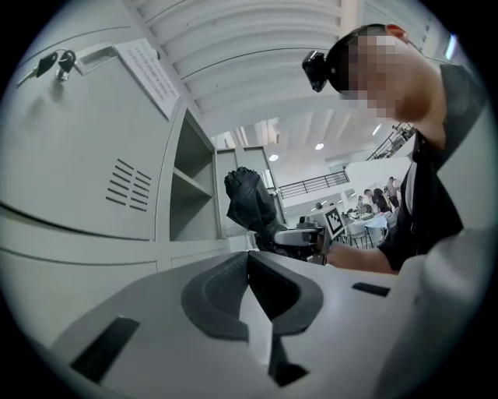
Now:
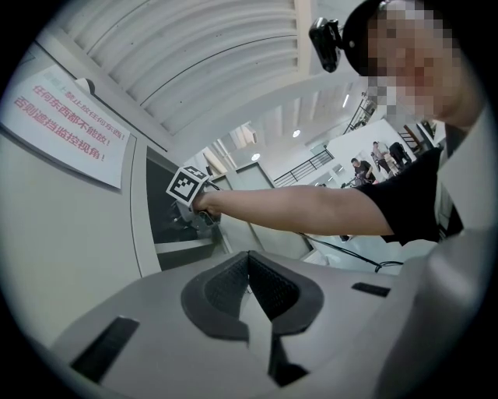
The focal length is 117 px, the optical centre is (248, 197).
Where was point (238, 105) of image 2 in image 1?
[267, 102]
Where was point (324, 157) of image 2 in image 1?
[340, 178]
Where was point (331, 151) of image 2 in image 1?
[349, 174]
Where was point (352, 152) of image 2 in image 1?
[367, 180]
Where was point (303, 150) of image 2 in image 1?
[321, 164]
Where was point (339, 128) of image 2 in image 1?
[363, 154]
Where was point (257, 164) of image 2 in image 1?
[263, 150]
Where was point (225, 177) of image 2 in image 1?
[233, 150]
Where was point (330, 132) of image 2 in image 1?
[353, 156]
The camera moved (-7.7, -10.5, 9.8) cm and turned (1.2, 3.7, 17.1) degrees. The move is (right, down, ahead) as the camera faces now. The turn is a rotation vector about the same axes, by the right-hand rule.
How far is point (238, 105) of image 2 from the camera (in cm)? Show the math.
Same point in image 1: (267, 102)
Lens distortion: too large to triangulate
Depth by eye ≈ 101.4 cm
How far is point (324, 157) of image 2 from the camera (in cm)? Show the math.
Same point in image 1: (340, 178)
Lens distortion: too large to triangulate
Depth by eye ≈ 642.7 cm
